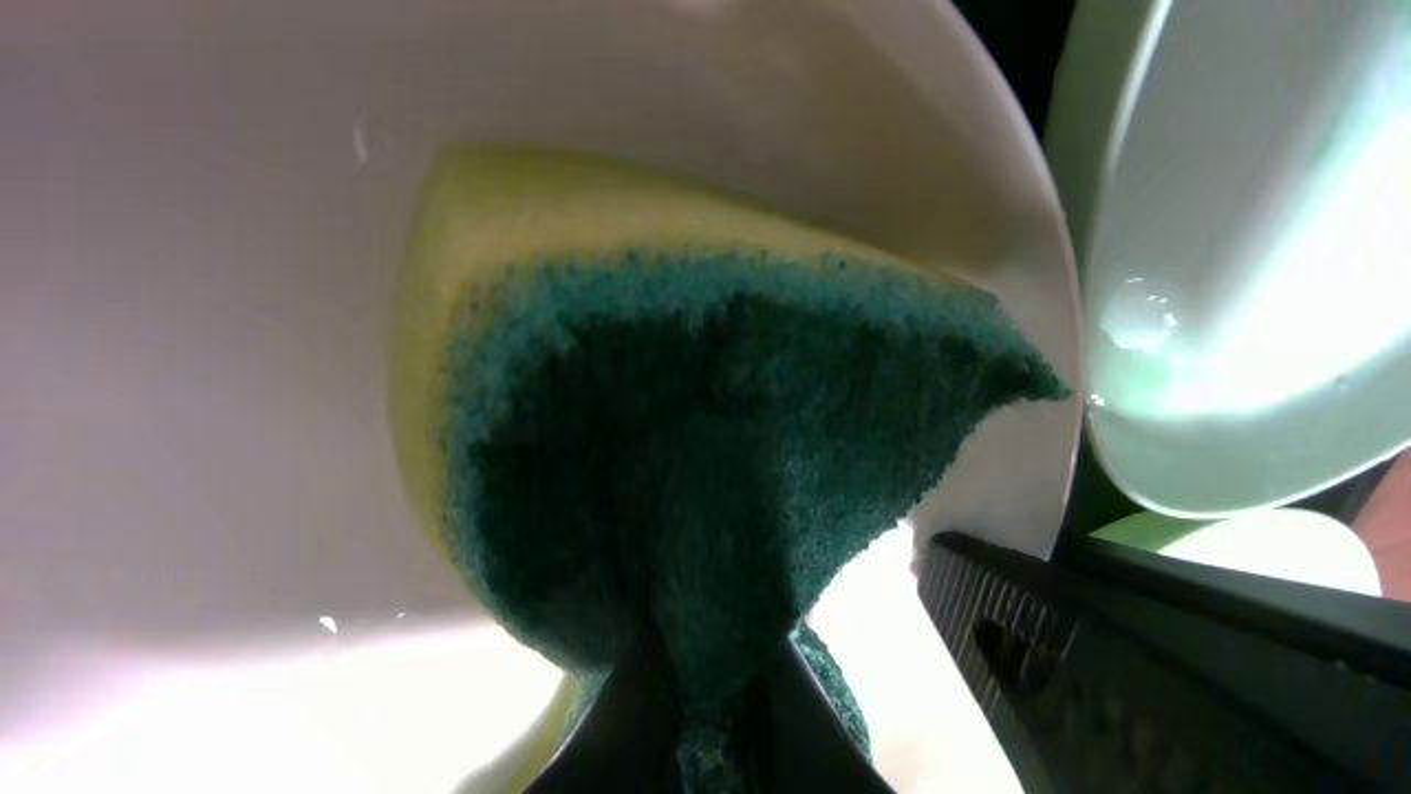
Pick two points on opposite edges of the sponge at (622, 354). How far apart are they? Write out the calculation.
Actual span ≈ 6.6 cm
Edges: (425, 185), (853, 553)
Span in pixels = √((853 − 425)² + (553 − 185)²) = 564 px
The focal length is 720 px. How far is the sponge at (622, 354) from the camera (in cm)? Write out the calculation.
Depth = focal length × actual span ÷ span in pixels = 720 × 6.6 ÷ 564 = 8.4 cm
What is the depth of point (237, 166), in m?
0.077
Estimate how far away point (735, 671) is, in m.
0.081
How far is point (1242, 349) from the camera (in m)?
0.144
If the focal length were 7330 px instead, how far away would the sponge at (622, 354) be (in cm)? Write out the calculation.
Depth = focal length × actual span ÷ span in pixels = 7330 × 6.6 ÷ 564 = 85.8 cm
